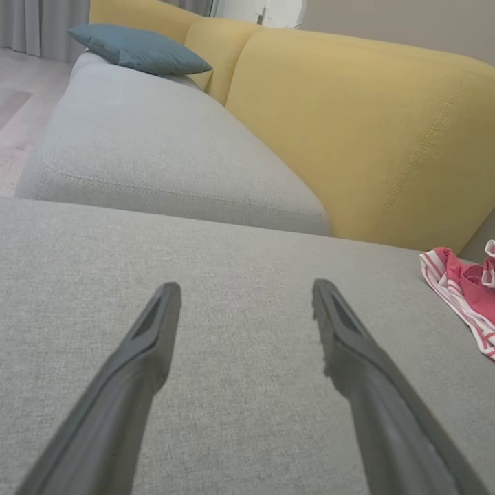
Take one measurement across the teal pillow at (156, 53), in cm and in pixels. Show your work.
Real size: about 66.9 cm
Edges: (68, 30), (211, 68)
Apparent size = sqrt((211 - 68)^2 + (68 - 30)^2) = 148 px
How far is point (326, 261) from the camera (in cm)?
38.7
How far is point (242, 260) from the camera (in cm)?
33.3
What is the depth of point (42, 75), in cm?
231.2
